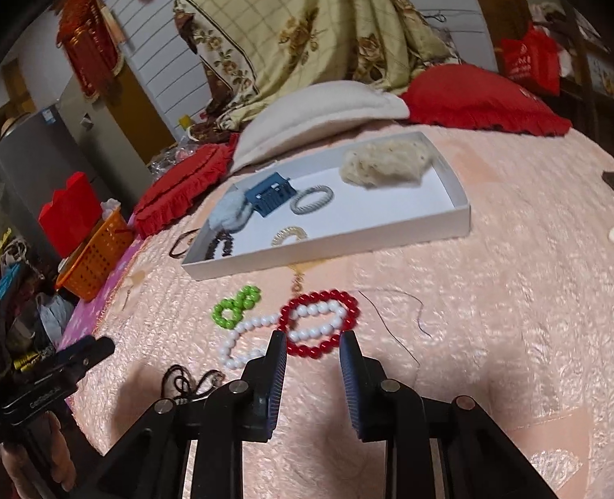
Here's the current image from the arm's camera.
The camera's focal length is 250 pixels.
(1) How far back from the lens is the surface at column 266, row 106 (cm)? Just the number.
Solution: 85.2
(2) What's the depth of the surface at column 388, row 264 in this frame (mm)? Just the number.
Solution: 214
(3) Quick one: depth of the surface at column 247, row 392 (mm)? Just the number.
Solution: 70
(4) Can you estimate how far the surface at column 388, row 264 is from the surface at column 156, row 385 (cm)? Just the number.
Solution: 27.7
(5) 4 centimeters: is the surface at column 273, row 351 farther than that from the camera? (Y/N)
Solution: Y
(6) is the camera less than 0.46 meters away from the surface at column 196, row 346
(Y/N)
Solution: Y
